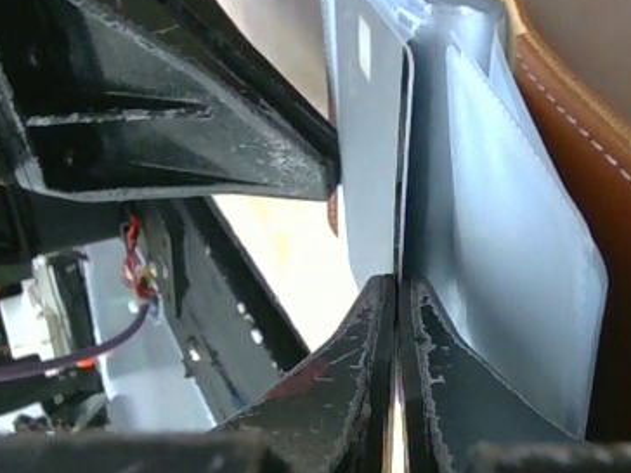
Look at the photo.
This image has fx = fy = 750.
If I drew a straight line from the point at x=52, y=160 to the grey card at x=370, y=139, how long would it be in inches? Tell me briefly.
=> Roughly 3.7 inches in a straight line.
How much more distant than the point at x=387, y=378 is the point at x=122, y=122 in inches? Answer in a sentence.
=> The point at x=122, y=122 is farther by 4.1 inches.
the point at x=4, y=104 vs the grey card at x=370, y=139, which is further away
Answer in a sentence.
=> The more distant is the point at x=4, y=104.
